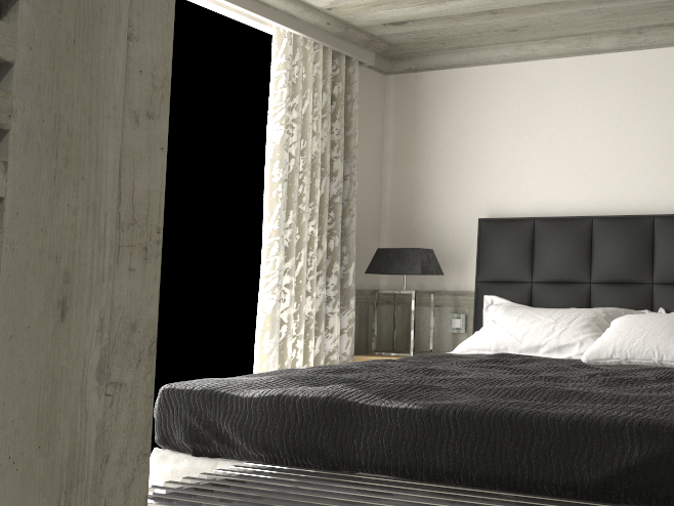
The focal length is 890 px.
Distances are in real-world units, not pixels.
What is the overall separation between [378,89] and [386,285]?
1396mm

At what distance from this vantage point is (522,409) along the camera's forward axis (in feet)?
8.90

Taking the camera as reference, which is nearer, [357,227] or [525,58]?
[525,58]

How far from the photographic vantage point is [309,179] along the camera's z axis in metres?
5.56

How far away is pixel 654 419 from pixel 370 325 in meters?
3.94

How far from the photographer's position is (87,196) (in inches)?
42.3

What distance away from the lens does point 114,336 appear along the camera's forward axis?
1.17 m

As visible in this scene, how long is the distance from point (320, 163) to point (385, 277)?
114 cm

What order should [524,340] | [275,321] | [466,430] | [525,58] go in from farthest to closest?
1. [525,58]
2. [275,321]
3. [524,340]
4. [466,430]

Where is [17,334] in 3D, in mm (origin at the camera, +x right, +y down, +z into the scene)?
(-306, 78, 967)

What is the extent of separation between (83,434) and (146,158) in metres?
0.34

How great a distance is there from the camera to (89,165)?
108 cm

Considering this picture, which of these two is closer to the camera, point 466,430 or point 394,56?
point 466,430

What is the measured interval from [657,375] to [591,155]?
7.47 ft

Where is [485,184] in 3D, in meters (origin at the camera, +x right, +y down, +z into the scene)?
(0.99, -0.46, 5.98)

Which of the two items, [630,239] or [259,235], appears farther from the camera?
[259,235]

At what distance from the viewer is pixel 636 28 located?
5.24m

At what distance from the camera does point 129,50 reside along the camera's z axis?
118cm

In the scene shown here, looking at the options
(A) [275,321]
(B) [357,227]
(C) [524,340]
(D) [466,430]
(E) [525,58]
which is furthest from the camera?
(B) [357,227]

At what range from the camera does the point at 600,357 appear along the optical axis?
4.39 m

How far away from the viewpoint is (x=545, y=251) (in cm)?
555

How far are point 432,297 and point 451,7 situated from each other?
1.90m

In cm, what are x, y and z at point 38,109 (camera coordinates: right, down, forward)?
(-30, -15, 98)
